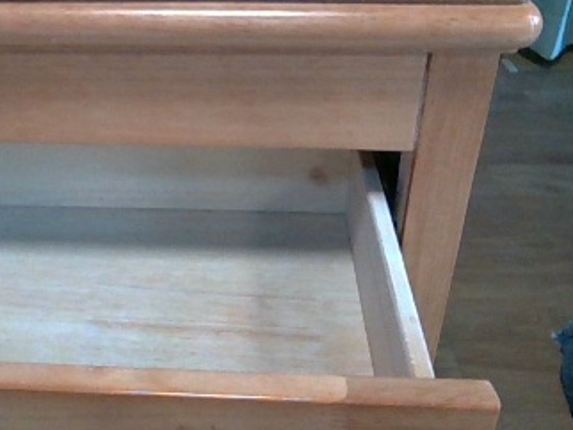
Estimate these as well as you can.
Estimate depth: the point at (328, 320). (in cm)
45 centimetres
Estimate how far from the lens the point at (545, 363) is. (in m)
0.86 metres
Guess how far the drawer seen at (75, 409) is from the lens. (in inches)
10 inches
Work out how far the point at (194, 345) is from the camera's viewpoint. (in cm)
42 centimetres
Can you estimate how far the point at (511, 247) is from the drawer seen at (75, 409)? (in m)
0.89 metres
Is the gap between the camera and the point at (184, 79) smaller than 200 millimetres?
Nope
